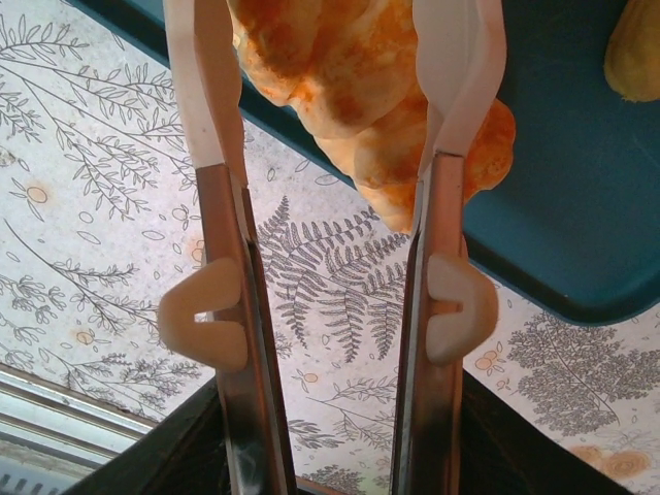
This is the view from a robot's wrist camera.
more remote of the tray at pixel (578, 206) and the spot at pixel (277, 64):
tray at pixel (578, 206)
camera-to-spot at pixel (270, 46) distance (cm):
11
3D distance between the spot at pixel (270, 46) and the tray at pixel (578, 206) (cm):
16
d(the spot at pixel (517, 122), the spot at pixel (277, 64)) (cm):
11
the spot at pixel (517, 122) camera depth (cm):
17
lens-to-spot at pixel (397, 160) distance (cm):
12
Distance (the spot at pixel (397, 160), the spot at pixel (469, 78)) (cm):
5
